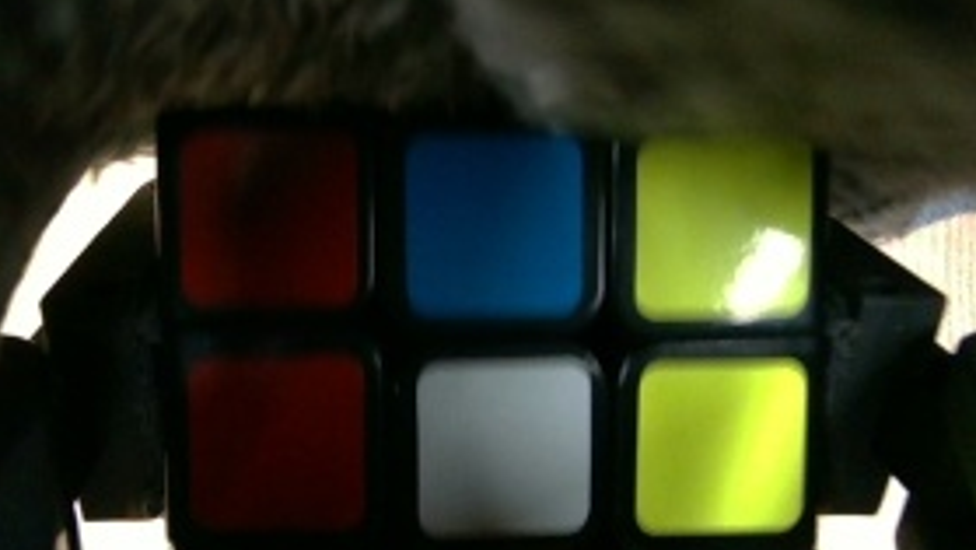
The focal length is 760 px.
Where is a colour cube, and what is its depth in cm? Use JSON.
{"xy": [498, 373], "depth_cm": 7.0}
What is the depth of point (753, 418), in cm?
7.1
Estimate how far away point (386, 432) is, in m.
0.070
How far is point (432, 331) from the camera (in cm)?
7.0
